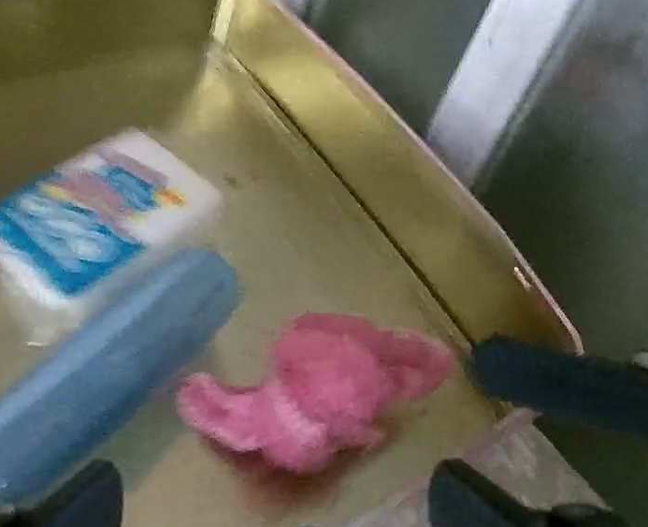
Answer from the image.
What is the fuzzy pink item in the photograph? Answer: It appears to be a crumpled piece of soft, fuzzy fabric or a small plush item.
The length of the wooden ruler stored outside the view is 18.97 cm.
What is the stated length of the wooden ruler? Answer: 18.97 cm
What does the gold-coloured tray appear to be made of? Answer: Shiny metal or a metallic-coated material
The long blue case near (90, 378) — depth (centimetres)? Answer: 22.4 cm
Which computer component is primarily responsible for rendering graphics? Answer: The graphics processing unit (GPU)
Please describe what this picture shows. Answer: The picture shows a gold-coloured tray holding a fuzzy pink item, a long blue object and a white packet with a colourful design, with dark gripper parts visible at the edges.
